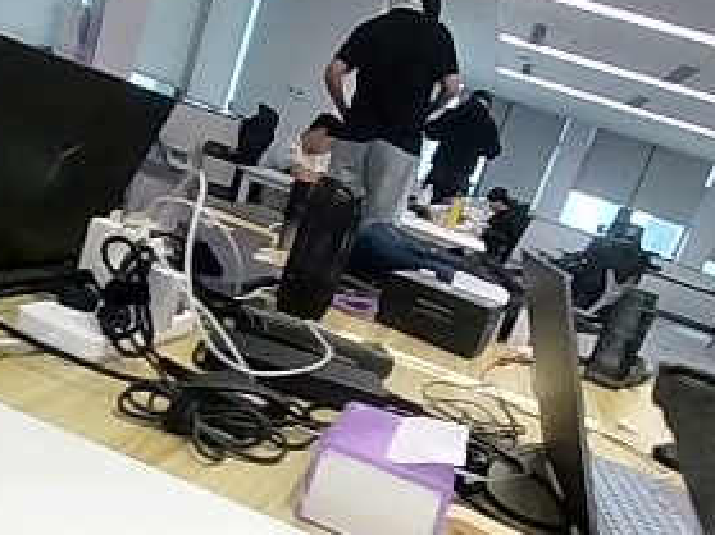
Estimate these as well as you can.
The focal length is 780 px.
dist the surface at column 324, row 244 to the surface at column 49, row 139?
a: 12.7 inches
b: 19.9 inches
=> b: 19.9 inches
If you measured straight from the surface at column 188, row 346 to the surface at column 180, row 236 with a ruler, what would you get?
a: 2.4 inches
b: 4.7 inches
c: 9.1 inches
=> b: 4.7 inches
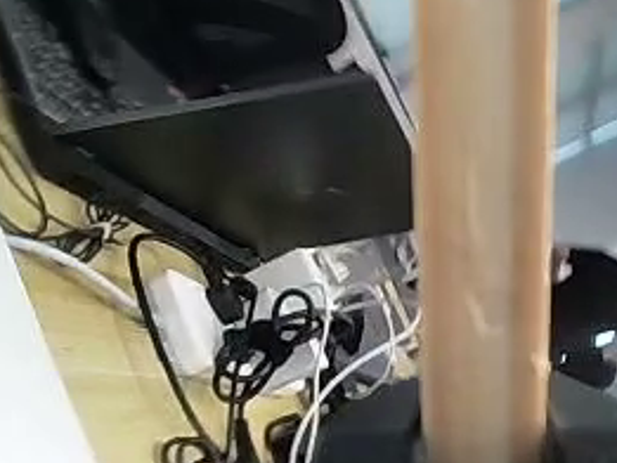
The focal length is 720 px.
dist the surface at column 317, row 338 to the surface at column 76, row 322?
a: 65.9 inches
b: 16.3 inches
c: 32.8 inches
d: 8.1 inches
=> d: 8.1 inches
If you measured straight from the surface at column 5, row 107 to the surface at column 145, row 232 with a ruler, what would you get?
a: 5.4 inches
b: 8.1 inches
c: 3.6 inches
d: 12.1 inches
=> a: 5.4 inches
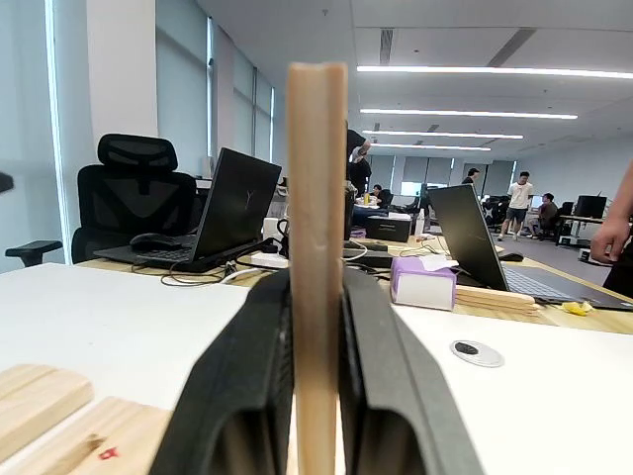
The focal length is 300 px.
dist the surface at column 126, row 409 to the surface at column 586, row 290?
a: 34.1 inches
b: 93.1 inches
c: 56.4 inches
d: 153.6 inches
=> a: 34.1 inches
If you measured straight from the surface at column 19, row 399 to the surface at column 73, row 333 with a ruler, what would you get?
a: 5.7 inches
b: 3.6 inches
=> a: 5.7 inches
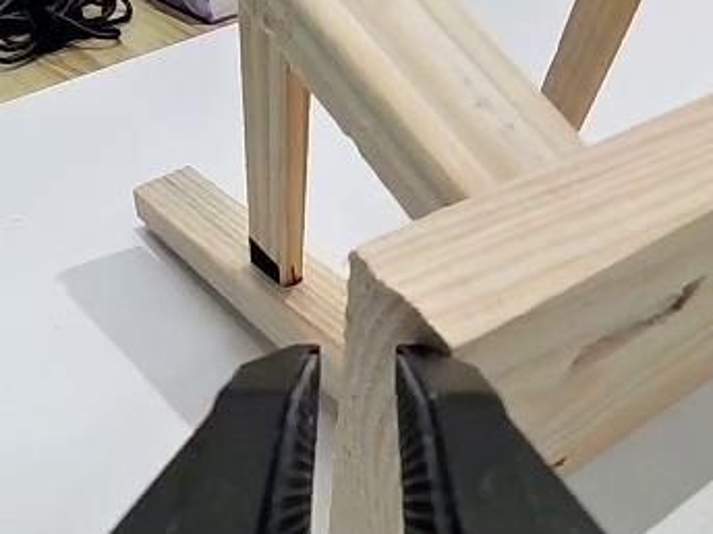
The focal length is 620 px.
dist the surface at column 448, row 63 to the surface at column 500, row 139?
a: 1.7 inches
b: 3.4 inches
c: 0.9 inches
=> c: 0.9 inches
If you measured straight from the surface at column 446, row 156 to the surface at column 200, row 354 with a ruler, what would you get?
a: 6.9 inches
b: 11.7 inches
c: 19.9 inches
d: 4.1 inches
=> a: 6.9 inches
